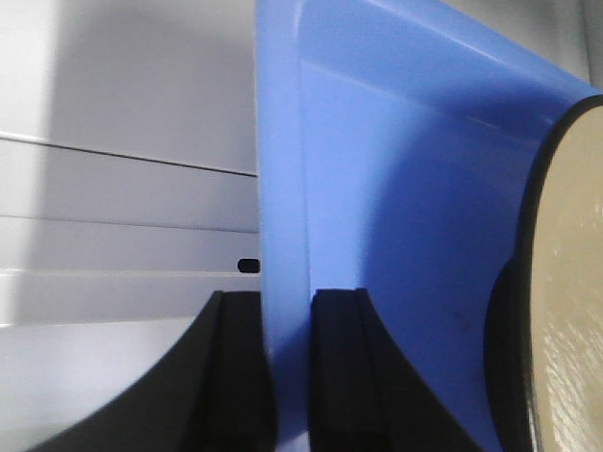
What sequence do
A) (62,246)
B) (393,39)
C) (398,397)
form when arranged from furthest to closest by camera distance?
(62,246)
(393,39)
(398,397)

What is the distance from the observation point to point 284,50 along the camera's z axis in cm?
11.6

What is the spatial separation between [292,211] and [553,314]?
0.123 m

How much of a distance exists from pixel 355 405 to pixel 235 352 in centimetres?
2.5

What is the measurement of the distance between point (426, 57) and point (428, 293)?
8.7 cm

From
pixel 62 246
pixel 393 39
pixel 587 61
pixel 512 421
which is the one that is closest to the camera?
pixel 512 421

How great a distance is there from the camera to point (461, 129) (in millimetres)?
204

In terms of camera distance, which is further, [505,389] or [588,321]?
[588,321]

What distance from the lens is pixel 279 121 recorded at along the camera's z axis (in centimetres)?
10.8

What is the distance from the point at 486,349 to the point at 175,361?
14.7cm

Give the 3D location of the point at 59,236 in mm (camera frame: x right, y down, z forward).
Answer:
(-123, 5, 239)

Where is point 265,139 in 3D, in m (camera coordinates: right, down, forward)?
(-0.008, -0.020, 0.106)

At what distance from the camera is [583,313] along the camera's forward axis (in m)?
0.190

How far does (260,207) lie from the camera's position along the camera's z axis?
10.3 cm

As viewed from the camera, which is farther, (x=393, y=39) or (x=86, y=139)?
(x=86, y=139)

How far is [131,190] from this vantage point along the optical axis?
0.264 m

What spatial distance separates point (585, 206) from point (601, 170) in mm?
14

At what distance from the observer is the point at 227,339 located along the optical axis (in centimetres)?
8.8

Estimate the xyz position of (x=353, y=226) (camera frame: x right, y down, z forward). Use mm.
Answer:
(19, 0, 170)

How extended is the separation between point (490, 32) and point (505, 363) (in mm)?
114

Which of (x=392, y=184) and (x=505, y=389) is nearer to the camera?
(x=505, y=389)

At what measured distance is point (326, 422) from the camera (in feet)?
0.224

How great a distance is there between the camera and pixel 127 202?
262mm
